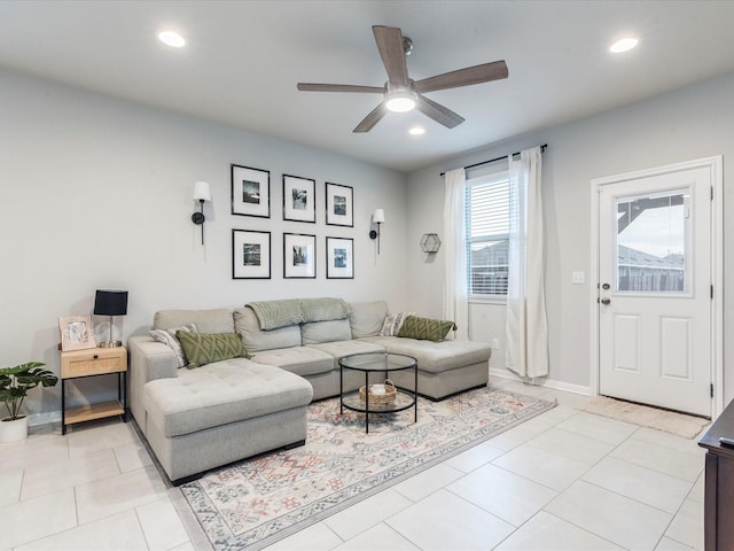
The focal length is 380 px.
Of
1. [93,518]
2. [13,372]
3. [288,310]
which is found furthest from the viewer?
[288,310]

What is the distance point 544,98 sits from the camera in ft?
11.0

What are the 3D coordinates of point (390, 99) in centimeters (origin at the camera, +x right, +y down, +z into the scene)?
(15, -115, 251)

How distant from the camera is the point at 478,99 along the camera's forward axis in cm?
332

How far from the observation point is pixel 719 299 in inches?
119

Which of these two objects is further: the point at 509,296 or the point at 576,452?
the point at 509,296

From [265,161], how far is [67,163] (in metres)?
1.76

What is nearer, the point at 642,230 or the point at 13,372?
the point at 13,372

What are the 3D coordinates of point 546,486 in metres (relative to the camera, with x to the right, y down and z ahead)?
(1.00, 1.17, 2.14)

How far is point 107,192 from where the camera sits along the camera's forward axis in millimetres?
3303

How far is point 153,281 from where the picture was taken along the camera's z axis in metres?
3.52

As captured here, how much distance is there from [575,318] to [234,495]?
3.42 metres

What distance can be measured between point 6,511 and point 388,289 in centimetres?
422

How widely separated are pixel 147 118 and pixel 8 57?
95 cm

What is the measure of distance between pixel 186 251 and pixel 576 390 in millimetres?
4074

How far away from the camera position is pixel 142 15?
2.27 meters

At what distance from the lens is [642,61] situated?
9.07ft

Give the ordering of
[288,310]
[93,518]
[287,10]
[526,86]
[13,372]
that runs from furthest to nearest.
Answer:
[288,310], [526,86], [13,372], [287,10], [93,518]

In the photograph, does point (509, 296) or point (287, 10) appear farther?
point (509, 296)

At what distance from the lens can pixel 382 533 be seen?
1.75m

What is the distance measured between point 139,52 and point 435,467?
11.0 ft

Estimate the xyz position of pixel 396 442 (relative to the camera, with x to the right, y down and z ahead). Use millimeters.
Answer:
(203, 1158, 2670)

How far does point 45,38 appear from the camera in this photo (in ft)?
8.17
